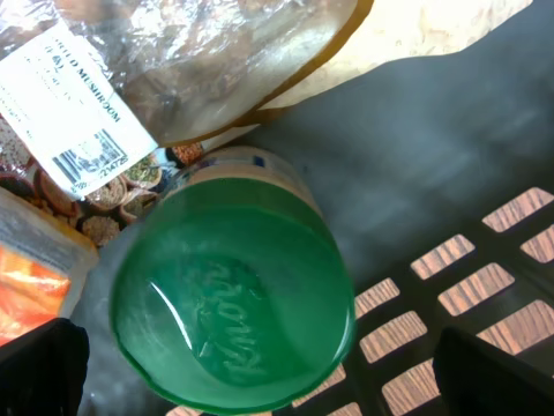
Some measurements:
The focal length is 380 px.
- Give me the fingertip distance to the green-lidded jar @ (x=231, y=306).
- 13mm.
